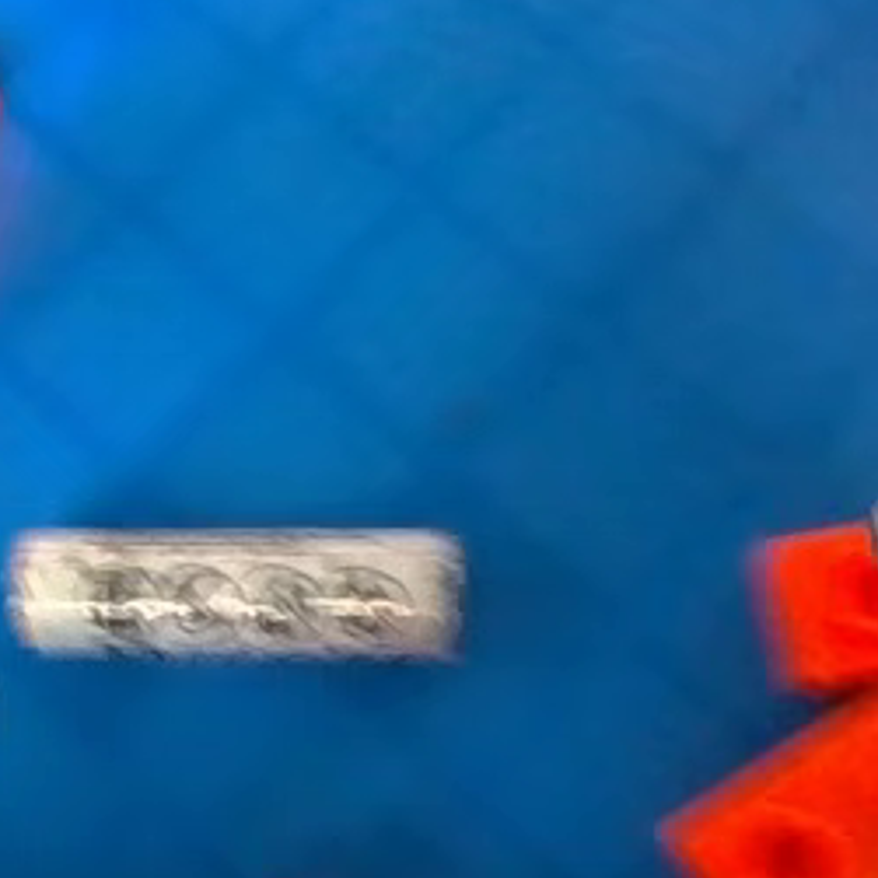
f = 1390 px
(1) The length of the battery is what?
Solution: Best guess, 0.048 metres.
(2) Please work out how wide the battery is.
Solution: Something like 0.014 metres.
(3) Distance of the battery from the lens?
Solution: Depth: 0.143 metres.
